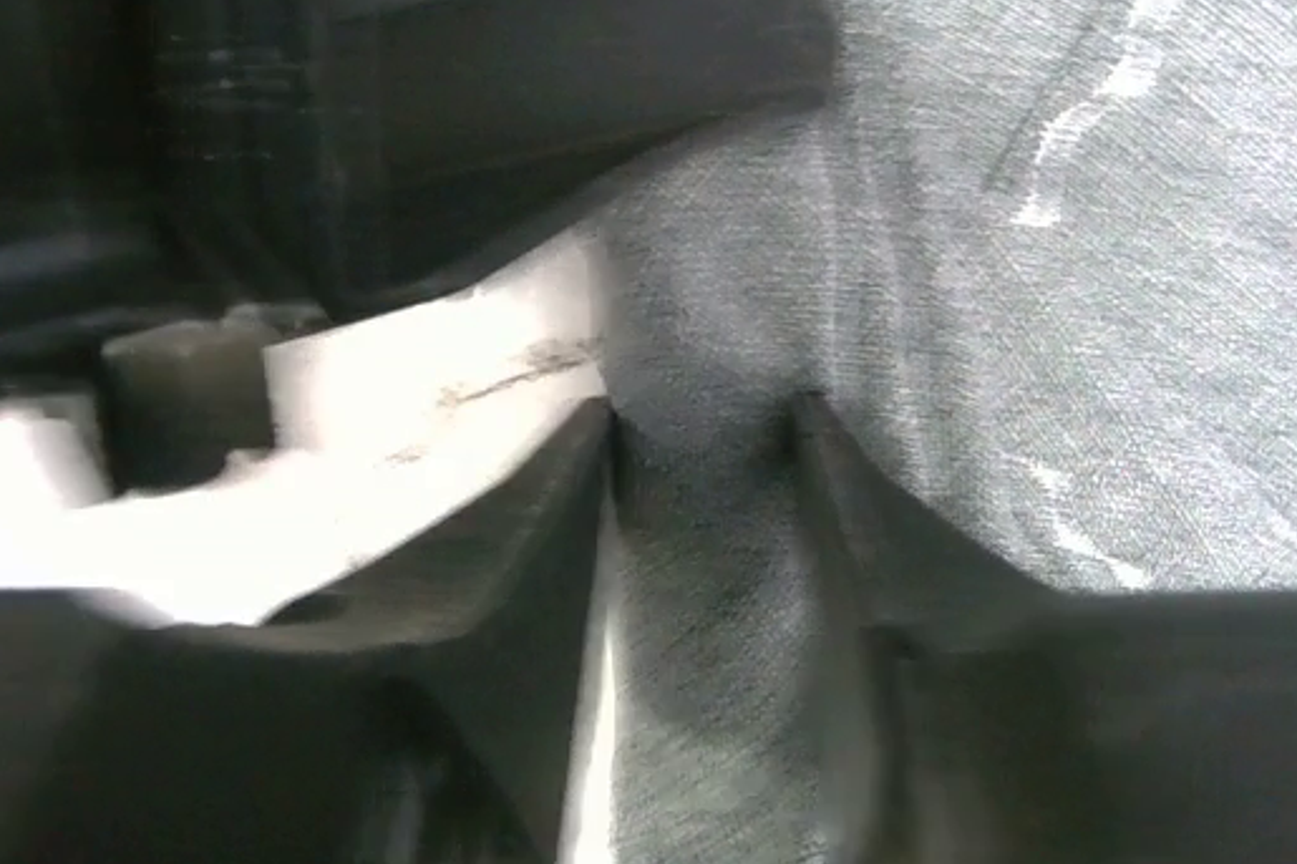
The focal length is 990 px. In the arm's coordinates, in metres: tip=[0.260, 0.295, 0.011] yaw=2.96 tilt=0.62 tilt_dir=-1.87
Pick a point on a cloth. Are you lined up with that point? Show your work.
Cloth: at (1149, 248)
Going straight down, the gripper lands at: (704, 423)
Gap right in the picture ≈ 0.067 m
Gap up in the picture ≈ 0.024 m
Picture right, in the arm's axes = (cos(yaw), sin(yaw)) = (cos(2.96), sin(2.96)) = (-0.984, 0.181)
Picture up, in the arm's axes = (-sin(yaw), cos(yaw)) = (-0.181, -0.984)
Move = gap right × picture right + gap up × picture up = 0.067 × (-0.984, 0.181) + 0.024 × (-0.181, -0.984) = (-0.070, -0.011) m
Goal = tip + move = (0.260, 0.295) + (-0.070, -0.011) = (0.190, 0.284) m
Distance to move = √((-0.070)² + (-0.011)²) = 0.071 m
Lined up (within 0.02 m)? 0.071 ≥ 0.02, so no
